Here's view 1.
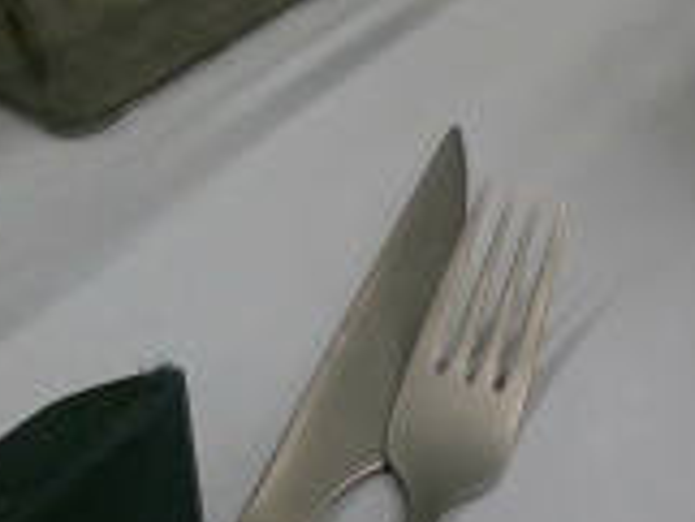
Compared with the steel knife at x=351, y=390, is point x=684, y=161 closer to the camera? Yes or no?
No.

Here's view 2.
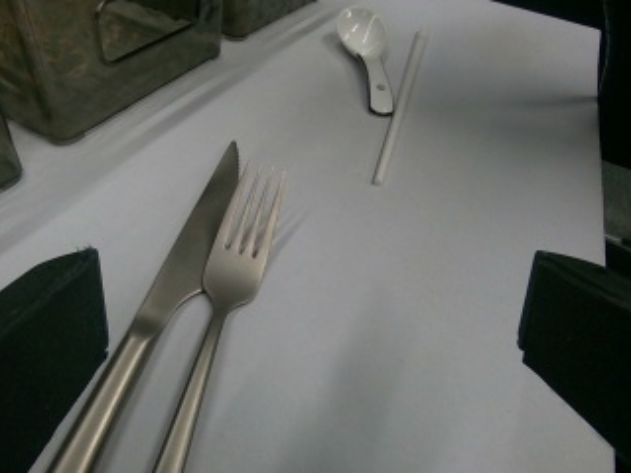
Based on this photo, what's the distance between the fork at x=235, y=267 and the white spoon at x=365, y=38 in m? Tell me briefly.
Estimated: 0.250 m.

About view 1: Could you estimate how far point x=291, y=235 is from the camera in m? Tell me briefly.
Point x=291, y=235 sits about 0.219 m away.

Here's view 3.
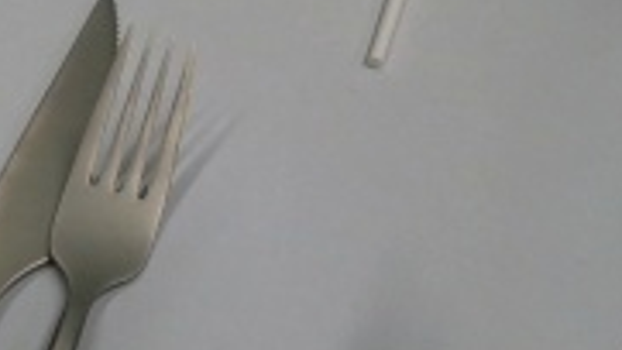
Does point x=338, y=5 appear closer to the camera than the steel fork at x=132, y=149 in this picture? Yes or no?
No.

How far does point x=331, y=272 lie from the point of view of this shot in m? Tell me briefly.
Estimated at 0.179 m.

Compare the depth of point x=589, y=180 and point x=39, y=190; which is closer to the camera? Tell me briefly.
Point x=39, y=190 is nearer the lens.

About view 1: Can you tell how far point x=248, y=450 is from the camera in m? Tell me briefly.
Depth: 0.178 m.

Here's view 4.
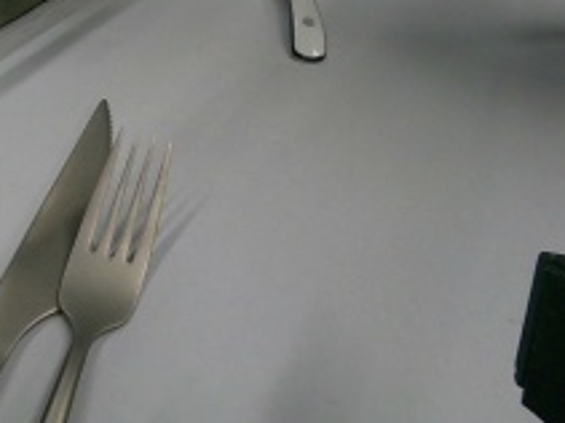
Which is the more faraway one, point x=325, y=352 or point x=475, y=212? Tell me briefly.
Point x=475, y=212, I'd say.

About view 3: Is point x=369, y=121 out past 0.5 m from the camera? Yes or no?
No.

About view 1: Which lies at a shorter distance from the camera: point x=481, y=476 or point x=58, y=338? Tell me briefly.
Pretty sure it's point x=481, y=476.

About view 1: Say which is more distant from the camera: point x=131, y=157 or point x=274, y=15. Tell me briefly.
Point x=274, y=15 is the farther one.

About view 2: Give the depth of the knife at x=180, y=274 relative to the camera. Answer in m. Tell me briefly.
Somewhere near 0.170 m.

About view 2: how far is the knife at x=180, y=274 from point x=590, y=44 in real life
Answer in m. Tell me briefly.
Close to 0.481 m.

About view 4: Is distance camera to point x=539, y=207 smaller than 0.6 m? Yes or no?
Yes.

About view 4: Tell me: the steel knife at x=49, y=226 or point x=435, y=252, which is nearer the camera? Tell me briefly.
The steel knife at x=49, y=226 is the nearer one.

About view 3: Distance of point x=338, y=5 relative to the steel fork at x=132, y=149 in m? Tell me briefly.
The distance is about 0.095 m.

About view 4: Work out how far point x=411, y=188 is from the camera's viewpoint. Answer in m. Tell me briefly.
0.238 m from the camera.

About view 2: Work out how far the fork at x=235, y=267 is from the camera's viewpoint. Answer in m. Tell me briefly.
It's 0.179 m away.

